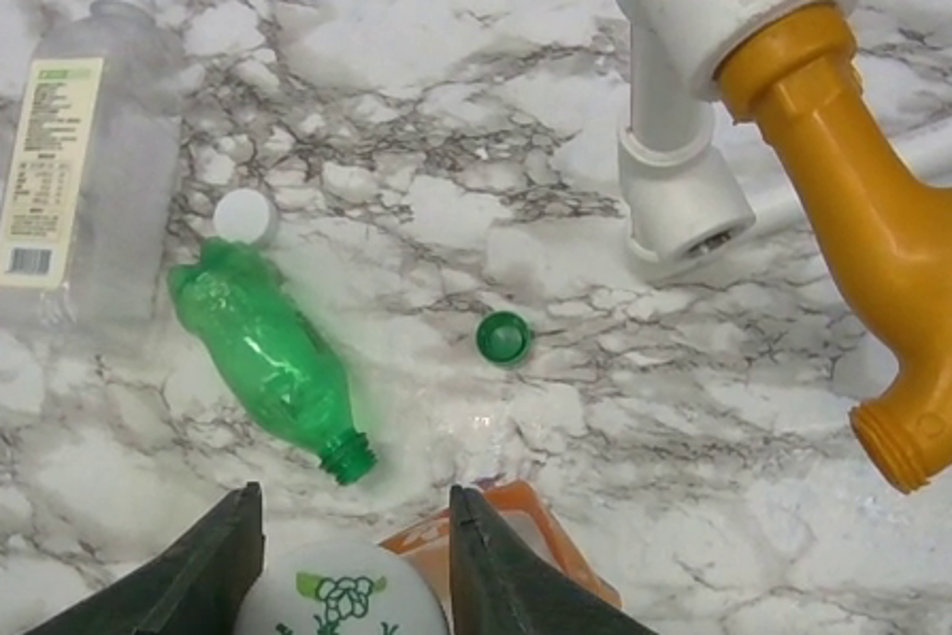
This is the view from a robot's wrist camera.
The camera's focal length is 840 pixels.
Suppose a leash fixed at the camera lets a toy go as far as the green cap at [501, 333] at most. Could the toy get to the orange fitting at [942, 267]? yes
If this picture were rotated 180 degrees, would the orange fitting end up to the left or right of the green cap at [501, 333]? left
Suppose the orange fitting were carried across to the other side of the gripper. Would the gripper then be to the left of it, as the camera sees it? no
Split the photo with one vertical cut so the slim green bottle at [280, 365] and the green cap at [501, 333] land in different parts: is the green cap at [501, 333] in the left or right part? right
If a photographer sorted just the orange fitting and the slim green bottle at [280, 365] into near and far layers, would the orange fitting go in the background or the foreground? the foreground
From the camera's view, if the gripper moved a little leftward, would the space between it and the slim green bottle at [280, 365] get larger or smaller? smaller
